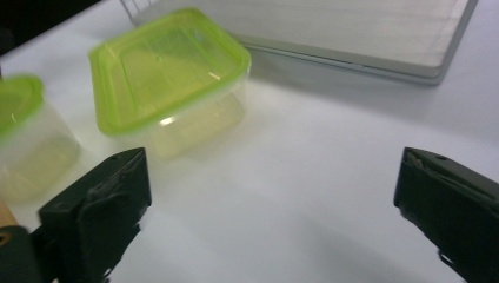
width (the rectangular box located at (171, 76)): 4.3 in.
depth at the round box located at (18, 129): 6.6 in.
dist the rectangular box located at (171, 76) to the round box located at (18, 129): 5.2 in.
